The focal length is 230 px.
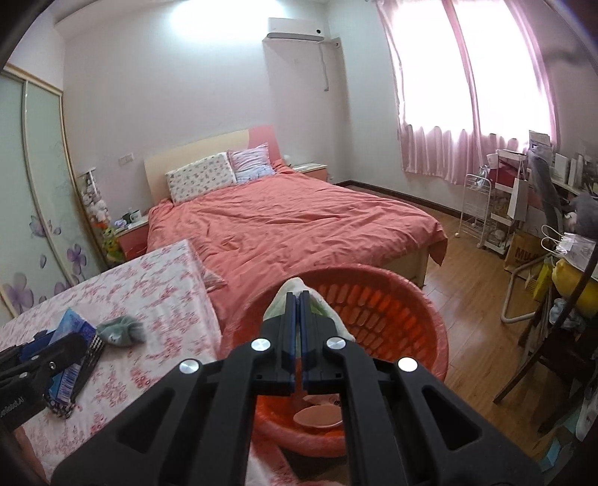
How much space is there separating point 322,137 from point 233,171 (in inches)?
54.68

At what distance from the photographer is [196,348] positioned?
0.243 meters

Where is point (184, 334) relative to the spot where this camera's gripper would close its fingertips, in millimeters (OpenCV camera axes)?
(-153, 85, 136)

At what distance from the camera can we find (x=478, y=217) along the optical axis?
168.7 centimetres

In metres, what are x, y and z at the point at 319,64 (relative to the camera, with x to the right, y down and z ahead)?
(0.294, -2.451, 2.422)

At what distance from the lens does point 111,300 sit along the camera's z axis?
0.343 m

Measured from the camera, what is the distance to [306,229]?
3.595 ft

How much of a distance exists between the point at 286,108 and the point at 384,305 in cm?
280.8

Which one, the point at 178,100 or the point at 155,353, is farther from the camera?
the point at 178,100

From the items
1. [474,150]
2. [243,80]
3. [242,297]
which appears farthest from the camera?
[243,80]

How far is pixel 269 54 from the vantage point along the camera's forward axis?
6.880ft

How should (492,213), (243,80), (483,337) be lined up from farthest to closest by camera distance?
(243,80) → (492,213) → (483,337)

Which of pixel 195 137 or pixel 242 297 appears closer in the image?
pixel 242 297

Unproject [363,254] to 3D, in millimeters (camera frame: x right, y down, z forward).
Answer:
(251, 38, 851)

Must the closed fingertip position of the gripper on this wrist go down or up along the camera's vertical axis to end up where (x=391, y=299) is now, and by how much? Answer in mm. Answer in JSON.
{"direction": "down", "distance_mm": 49}

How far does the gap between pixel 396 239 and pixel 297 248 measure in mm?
426

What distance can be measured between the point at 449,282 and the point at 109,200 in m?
3.185

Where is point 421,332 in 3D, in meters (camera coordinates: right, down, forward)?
(0.167, 0.119, 0.263)

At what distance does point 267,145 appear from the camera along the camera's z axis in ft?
8.047

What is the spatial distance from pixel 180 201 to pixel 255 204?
90.4 centimetres

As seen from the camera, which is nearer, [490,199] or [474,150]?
[490,199]

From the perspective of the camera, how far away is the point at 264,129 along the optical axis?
7.962ft

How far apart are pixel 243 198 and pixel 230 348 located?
166.3 centimetres

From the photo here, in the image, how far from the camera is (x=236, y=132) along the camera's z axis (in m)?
2.270

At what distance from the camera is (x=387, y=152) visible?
2.530 m

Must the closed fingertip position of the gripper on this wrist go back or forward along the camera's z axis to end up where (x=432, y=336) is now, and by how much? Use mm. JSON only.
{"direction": "forward", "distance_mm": 98}

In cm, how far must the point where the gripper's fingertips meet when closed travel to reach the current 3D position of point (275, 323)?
3.5
